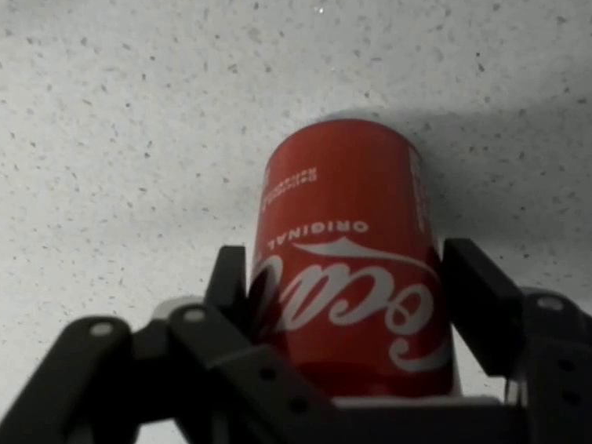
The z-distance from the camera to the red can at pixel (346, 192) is 0.162 meters.
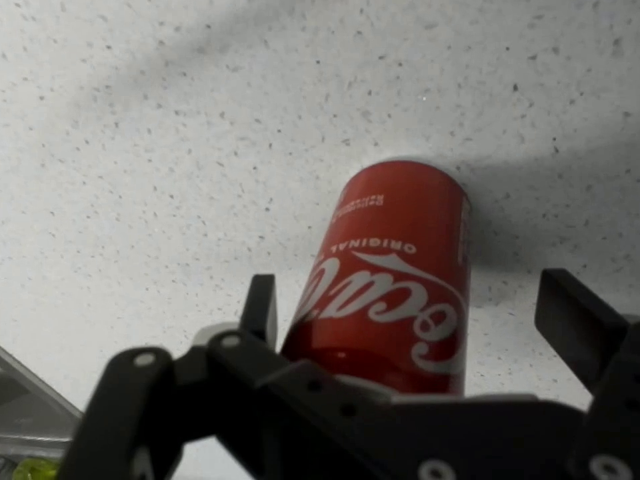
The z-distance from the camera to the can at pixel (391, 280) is 0.145 meters.
